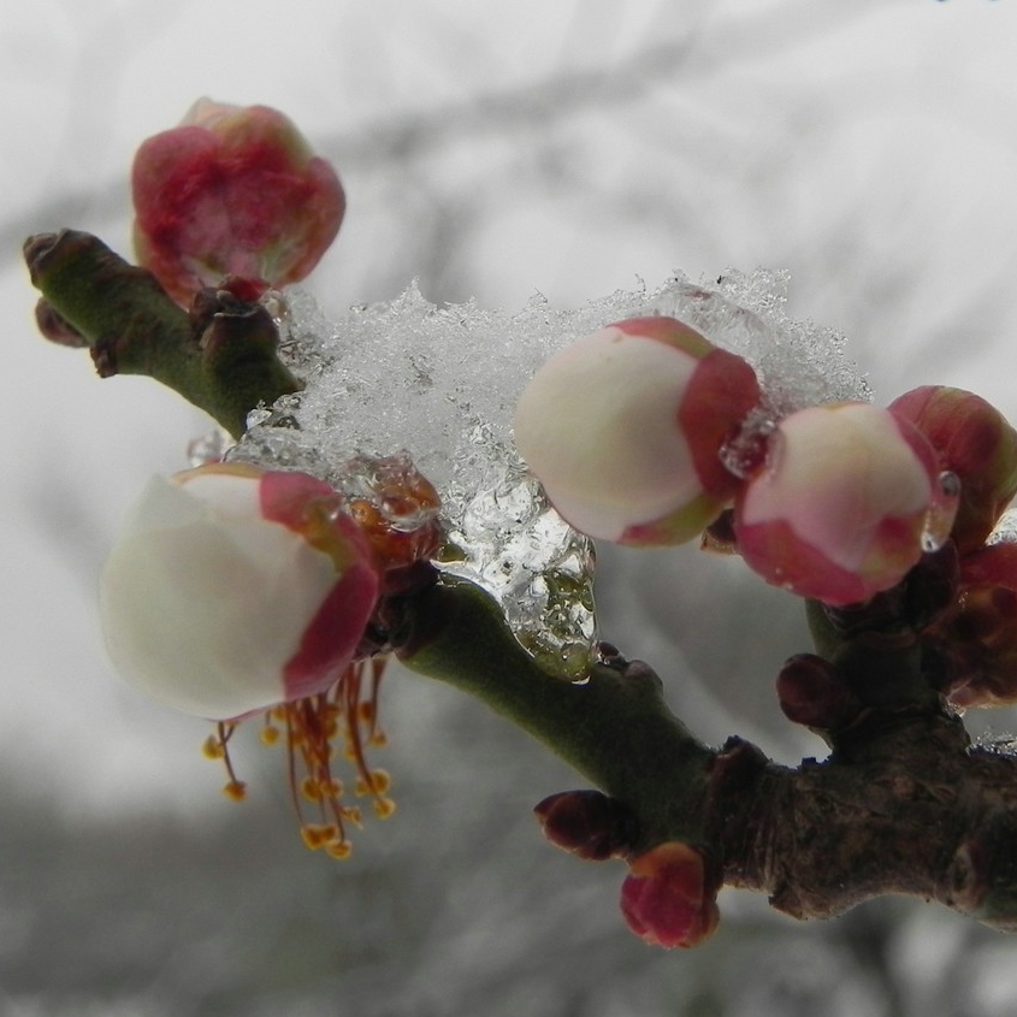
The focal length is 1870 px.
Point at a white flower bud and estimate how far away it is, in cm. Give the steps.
Location: (236, 591)
Endpoints: (104, 626), (370, 554)
Apparent size = √((370 − 104)² + (626 − 554)²) = 276 px
Actual size ≈ 1.1 cm
Distance from the camera = focal length × actual size ÷ apparent size = 1870 × 1.1 ÷ 276 = 7.5 cm
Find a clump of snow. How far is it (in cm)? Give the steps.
Location: (471, 414)
Endpoints: (228, 454), (856, 371)
Apparent size = √((856 − 228)² + (454 − 371)²) = 633 px
Actual size ≈ 2.9 cm
Distance from the camera = focal length × actual size ÷ apparent size = 1870 × 2.9 ÷ 633 = 8.6 cm
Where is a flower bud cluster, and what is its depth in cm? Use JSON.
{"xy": [804, 494], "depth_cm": 7.2}
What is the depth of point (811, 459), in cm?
7.2
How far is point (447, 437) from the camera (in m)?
0.087
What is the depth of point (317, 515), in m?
0.075
